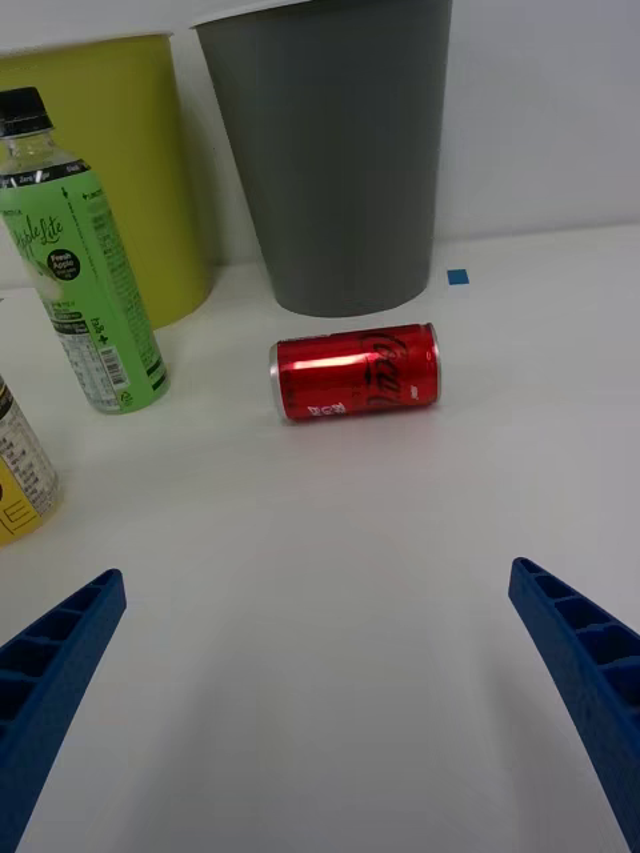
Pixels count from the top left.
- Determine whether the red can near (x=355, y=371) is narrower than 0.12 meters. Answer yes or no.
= yes
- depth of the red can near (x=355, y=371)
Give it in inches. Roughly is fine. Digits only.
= 13
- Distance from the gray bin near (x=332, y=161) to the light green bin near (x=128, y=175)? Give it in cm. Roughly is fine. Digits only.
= 17
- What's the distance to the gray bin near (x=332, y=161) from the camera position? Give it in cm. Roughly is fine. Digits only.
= 39
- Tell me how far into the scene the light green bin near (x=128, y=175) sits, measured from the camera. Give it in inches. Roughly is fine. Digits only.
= 17
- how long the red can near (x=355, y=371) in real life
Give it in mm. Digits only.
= 100
